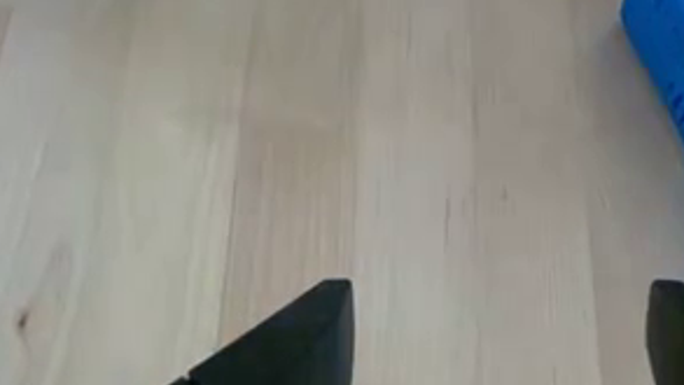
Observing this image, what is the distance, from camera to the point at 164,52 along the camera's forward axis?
1.039 feet

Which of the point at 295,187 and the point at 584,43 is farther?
the point at 584,43

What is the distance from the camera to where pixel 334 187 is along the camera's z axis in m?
0.30

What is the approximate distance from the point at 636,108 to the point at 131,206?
0.700 feet

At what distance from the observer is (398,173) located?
0.30 metres

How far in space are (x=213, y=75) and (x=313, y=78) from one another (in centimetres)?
4.0

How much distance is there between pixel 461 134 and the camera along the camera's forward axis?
31.2cm

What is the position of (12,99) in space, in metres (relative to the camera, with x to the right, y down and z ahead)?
(-0.123, -0.036, 0.305)

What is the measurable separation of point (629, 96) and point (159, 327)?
0.712 feet

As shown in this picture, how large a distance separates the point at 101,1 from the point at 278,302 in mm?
147

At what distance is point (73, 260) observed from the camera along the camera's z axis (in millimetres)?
281

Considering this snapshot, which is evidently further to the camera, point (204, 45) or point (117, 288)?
point (204, 45)

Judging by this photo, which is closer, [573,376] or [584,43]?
[573,376]

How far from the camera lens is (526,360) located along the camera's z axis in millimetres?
276

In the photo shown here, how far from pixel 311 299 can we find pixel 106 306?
195mm

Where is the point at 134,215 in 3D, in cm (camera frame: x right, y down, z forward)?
(-7.5, 0.8, 28.9)

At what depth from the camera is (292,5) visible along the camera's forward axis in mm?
331

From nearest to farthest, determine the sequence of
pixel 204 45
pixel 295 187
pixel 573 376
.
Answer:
1. pixel 573 376
2. pixel 295 187
3. pixel 204 45

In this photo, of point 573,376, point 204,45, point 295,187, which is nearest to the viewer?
point 573,376

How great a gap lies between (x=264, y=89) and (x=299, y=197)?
0.160ft

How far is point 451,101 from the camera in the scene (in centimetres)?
31.8

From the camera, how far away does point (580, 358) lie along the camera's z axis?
0.28 m

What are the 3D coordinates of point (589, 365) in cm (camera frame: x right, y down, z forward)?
(9.4, 6.5, 27.7)
